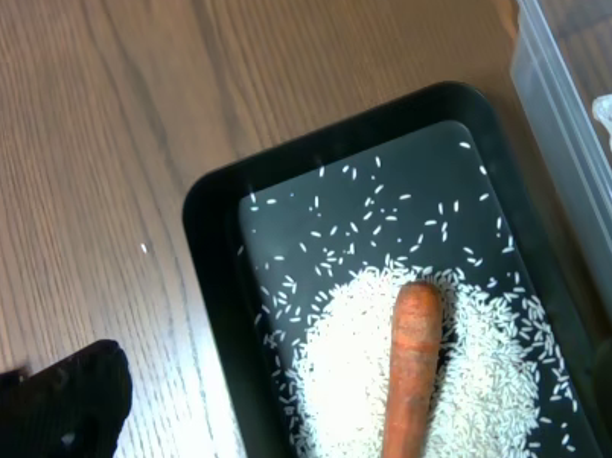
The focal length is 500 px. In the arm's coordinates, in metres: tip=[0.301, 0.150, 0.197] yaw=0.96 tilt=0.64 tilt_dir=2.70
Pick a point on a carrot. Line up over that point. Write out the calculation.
Carrot: at (416, 341)
Spot straight below the gripper: (396, 308)
Gap right in the picture ≈ 0.011 m
Gap up in the picture ≈ -0.017 m
Picture right, in the arm's axes = (cos(yaw), sin(yaw)) = (cos(0.96), sin(0.96)) = (0.574, 0.819)
Picture up, in the arm's axes = (-sin(yaw), cos(yaw)) = (-0.819, 0.574)
Move = gap right × picture right + gap up × picture up = 0.011 × (0.574, 0.819) + (-0.017) × (-0.819, 0.574) = (0.020, -0.001) m
New position = tip + move = (0.301, 0.150) + (0.020, -0.001) = (0.321, 0.149) m
Length of the move = √(0.020² + (-0.001)²) = 0.02002 m
Lined up to begin with (within 0.02 m)? 0.02002 ≥ 0.02, so no
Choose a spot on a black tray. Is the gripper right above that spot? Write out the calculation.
Black tray: at (247, 230)
Spot straight below the gripper: (396, 308)
Gap right in the picture ≈ -0.097 m
Gap up in the picture ≈ 0.046 m
Picture right, in the arm's axes = (cos(yaw), sin(yaw)) = (cos(0.96), sin(0.96)) = (0.574, 0.819)
Picture up, in the arm's axes = (-sin(yaw), cos(yaw)) = (-0.819, 0.574)
Move = gap right × picture right + gap up × picture up = -0.097 × (0.574, 0.819) + 0.046 × (-0.819, 0.574) = (-0.093, -0.053) m
New position = tip + move = (0.301, 0.150) + (-0.093, -0.053) = (0.208, 0.097) m
Length of the move = √((-0.093)² + (-0.053)²) = 0.107 m
Lined up (within 0.02 m)? 0.107 ≥ 0.02, so no
